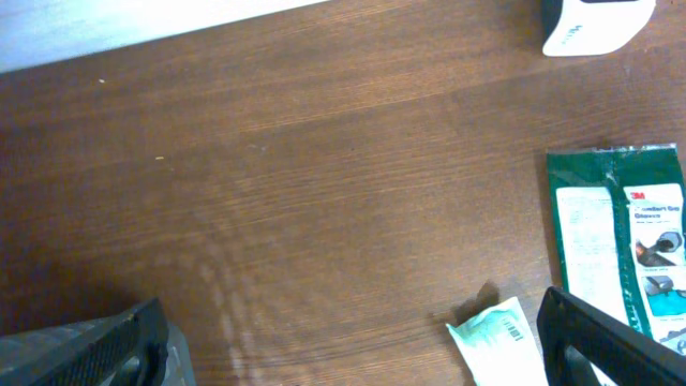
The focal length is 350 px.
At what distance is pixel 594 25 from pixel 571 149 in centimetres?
12.9

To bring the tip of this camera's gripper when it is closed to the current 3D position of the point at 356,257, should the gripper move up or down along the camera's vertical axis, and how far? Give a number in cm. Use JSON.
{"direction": "down", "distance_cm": 3.8}

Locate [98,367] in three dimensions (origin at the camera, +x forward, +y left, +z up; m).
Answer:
(0.067, 0.048, -0.034)

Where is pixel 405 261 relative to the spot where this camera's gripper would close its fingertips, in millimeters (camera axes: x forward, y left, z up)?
(290, -69, -41)

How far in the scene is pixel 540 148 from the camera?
0.393 m

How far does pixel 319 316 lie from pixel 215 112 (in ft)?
0.885

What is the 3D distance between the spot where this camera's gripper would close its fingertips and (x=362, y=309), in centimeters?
30.1

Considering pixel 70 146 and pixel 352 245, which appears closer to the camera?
pixel 352 245

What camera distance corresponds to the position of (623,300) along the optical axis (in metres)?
0.349

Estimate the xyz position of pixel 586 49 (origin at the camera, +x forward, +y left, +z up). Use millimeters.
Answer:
(391, -276, 163)

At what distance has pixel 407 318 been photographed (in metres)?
0.377

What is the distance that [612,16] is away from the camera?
347mm

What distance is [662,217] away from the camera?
362 mm

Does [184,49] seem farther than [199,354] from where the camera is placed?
Yes

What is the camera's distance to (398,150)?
1.318 ft

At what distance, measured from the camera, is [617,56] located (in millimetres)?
402

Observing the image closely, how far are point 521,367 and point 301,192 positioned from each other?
292 millimetres

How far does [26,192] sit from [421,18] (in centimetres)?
52.6

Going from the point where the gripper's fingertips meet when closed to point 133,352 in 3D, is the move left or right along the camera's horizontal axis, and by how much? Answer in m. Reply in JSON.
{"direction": "left", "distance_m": 0.046}

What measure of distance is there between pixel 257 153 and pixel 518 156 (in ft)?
0.984

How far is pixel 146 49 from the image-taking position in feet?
1.429

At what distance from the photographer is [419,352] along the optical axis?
14.66 inches

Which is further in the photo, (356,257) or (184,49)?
(184,49)

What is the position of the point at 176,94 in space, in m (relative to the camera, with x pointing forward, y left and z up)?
(0.426, 0.206, 0.121)

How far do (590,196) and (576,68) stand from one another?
0.155m
